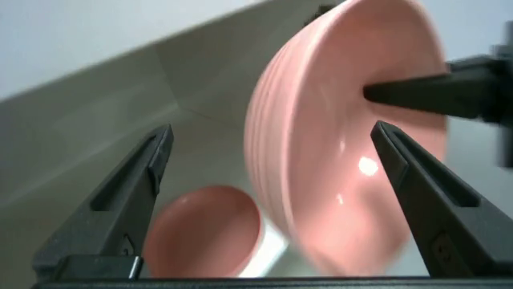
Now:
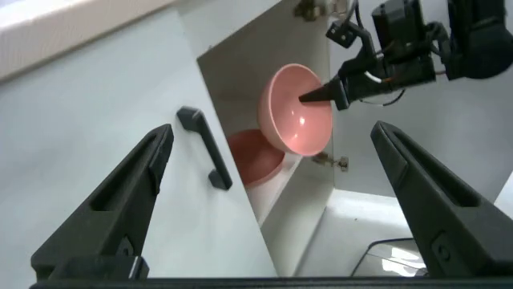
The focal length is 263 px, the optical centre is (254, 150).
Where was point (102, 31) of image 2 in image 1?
out of view
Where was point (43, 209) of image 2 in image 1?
out of view
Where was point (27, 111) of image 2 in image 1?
out of view
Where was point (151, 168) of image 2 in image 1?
on the gripper
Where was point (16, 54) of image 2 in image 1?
out of view
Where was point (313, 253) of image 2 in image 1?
out of view
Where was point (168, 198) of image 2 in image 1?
out of view
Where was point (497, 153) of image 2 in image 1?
out of view
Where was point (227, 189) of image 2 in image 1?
out of view
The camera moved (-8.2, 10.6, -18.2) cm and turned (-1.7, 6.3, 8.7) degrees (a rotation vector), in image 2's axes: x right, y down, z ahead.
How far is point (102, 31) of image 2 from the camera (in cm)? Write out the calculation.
Same point in image 1: out of view, so can't triangulate
Depth by eye ~ 14.7 cm
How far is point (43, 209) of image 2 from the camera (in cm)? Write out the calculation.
Same point in image 1: out of view, so can't triangulate
Depth by eye ~ 14.4 cm
